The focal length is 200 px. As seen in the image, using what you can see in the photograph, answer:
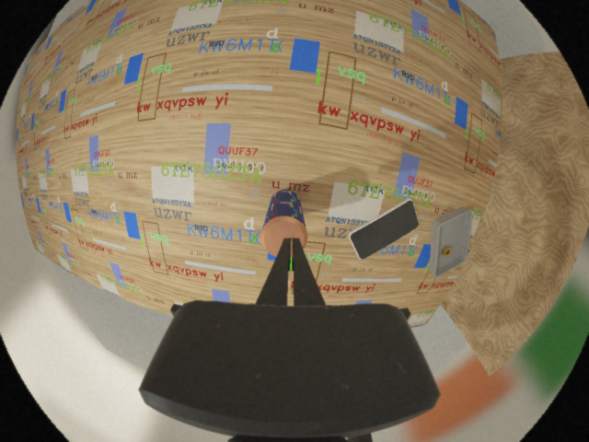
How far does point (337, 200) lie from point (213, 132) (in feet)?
0.804

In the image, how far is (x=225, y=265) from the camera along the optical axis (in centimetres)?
38.6

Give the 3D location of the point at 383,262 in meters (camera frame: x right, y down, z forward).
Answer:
(0.197, 0.093, 0.398)

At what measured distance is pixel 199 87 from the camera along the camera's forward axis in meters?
0.254

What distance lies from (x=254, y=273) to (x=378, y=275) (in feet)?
0.916

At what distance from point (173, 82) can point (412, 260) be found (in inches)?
24.64

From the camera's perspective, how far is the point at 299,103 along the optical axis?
10.86 inches

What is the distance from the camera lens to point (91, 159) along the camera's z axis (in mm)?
274

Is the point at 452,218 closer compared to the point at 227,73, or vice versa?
the point at 227,73

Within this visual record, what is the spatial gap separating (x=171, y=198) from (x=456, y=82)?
64.7cm

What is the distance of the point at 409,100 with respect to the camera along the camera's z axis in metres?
0.270

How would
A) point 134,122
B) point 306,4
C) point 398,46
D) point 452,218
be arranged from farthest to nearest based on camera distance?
1. point 452,218
2. point 134,122
3. point 398,46
4. point 306,4

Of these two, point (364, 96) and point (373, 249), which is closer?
point (364, 96)

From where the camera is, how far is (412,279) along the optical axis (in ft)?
1.396

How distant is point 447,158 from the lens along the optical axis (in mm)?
311

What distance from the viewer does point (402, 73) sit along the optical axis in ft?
0.816

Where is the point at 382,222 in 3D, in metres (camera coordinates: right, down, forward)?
(0.169, 0.003, 0.351)

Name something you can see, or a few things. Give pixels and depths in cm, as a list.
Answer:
- phone (384, 229): 35.7 cm
- tray (450, 238): 38.1 cm
- can (283, 222): 20.8 cm
